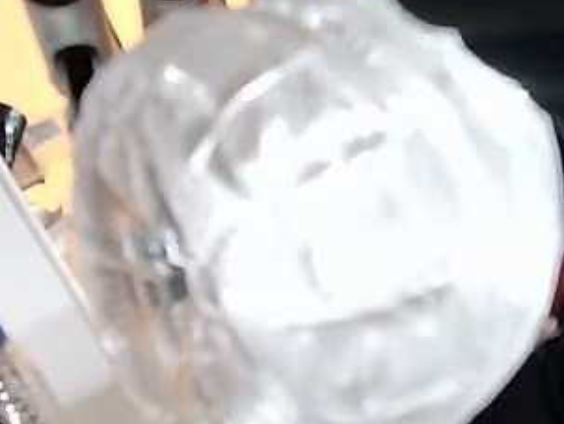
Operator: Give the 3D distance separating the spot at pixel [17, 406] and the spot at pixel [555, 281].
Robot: Around 204mm
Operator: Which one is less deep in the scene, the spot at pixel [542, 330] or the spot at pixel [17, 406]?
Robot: The spot at pixel [542, 330]
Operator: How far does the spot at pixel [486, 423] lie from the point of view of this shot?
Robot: Around 140mm
